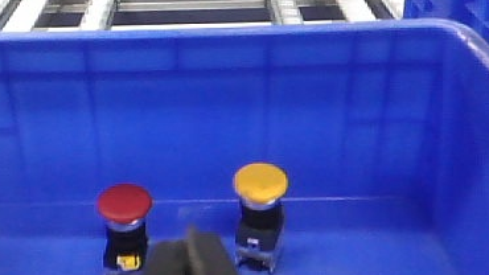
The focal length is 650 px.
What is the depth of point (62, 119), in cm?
51.7
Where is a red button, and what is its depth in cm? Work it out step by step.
Position in the image: (123, 202)
Opposite edges: (97, 204), (151, 204)
Apparent size = 151 - 97 = 54 px
Physical size ≈ 3.7 cm
Depth = focal length * physical size / apparent size = 650 * 3.7 / 54 = 44.5 cm
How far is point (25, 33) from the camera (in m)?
0.49
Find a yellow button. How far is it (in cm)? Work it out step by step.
Position in the image: (259, 181)
Opposite edges: (234, 183), (287, 183)
Apparent size = 287 - 234 = 53 px
Physical size ≈ 3.7 cm
Depth = focal length * physical size / apparent size = 650 * 3.7 / 53 = 45.4 cm
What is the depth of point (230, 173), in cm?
53.8
